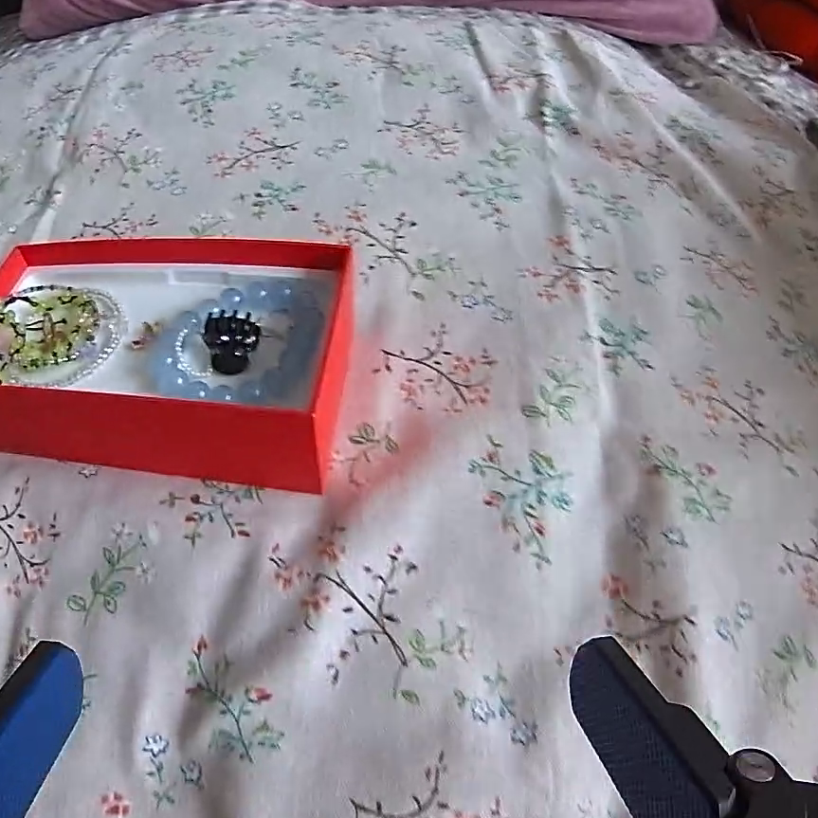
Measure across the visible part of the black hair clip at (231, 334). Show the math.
Actual size ≈ 2.6 cm
Endpoints: (231, 311), (231, 374)
Apparent size = 374 - 311 = 63 px
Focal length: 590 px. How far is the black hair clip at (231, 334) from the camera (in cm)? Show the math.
Depth = focal length × actual size / apparent size = 590 × 2.6 / 63 = 24.3 cm
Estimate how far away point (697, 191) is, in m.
0.307
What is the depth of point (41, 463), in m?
0.254
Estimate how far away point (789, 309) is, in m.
0.267
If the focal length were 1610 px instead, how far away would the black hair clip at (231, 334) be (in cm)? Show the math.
Depth = focal length × actual size / apparent size = 1610 × 2.6 / 63 = 66.4 cm
